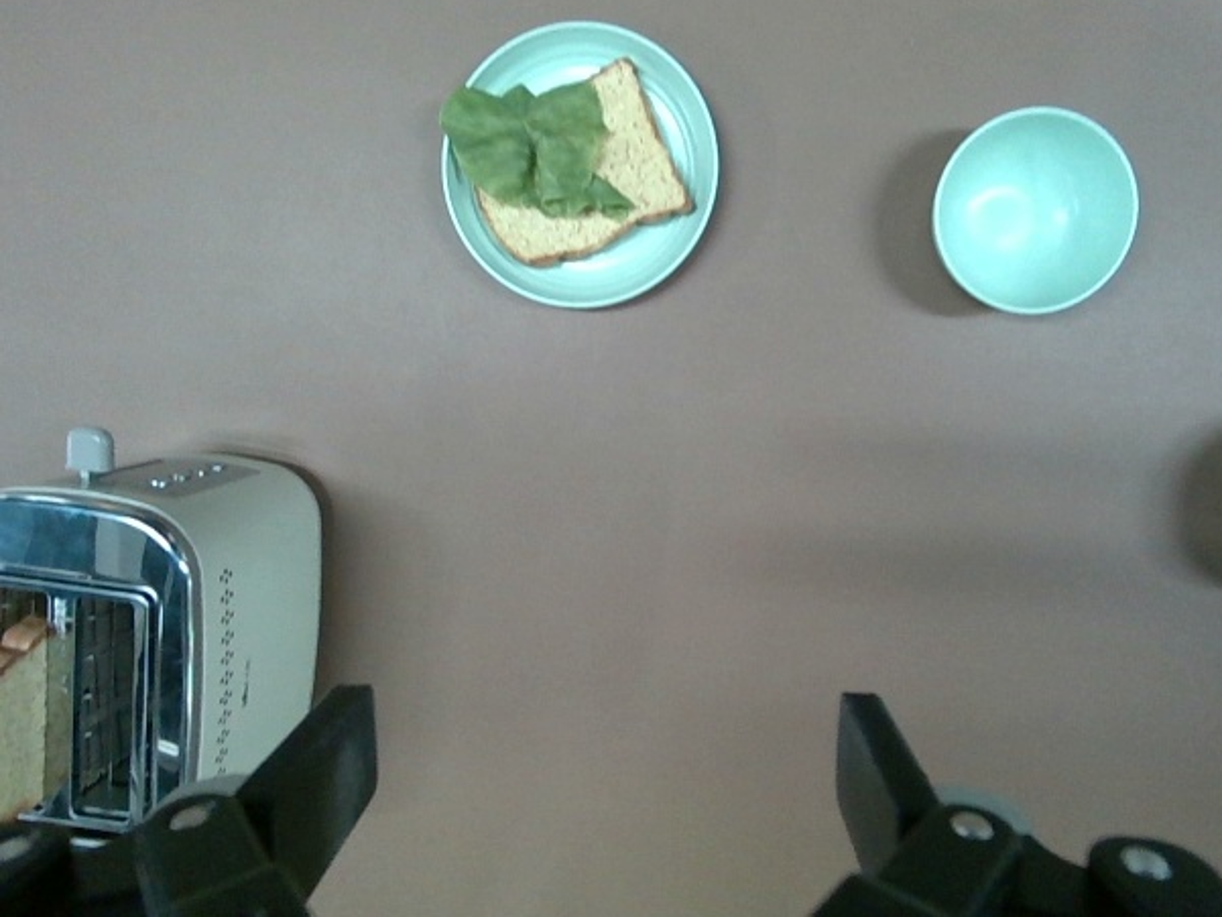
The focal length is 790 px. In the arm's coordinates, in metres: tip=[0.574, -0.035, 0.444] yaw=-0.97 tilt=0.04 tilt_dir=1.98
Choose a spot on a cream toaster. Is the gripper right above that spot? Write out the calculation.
Cream toaster: at (171, 631)
Spot straight below the gripper: (668, 471)
Error right in the picture ≈ -0.286 m
Error up in the picture ≈ -0.069 m
Picture right, in the arm's axes = (cos(yaw), sin(yaw)) = (cos(-0.97), sin(-0.97)) = (0.565, -0.825)
Picture up, in the arm's axes = (-sin(yaw), cos(yaw)) = (0.825, 0.565)
Move = error right * picture right + error up * picture up = -0.286 * (0.565, -0.825) + (-0.069) * (0.825, 0.565) = (-0.219, 0.197) m
Target = tip + move = (0.574, -0.035) + (-0.219, 0.197) = (0.355, 0.162) m
Length of the move = sqrt((-0.219)^2 + 0.197^2) = 0.295 m
Lined up (within 0.02 m)? 0.295 >= 0.02, so no
